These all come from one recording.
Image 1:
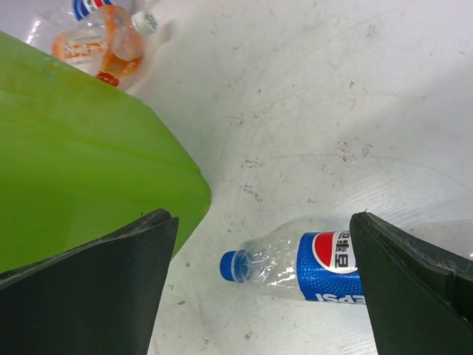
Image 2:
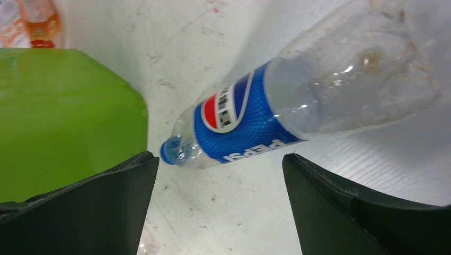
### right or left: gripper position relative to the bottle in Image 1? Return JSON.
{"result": "right"}

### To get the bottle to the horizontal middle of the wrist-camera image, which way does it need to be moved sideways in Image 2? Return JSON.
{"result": "left"}

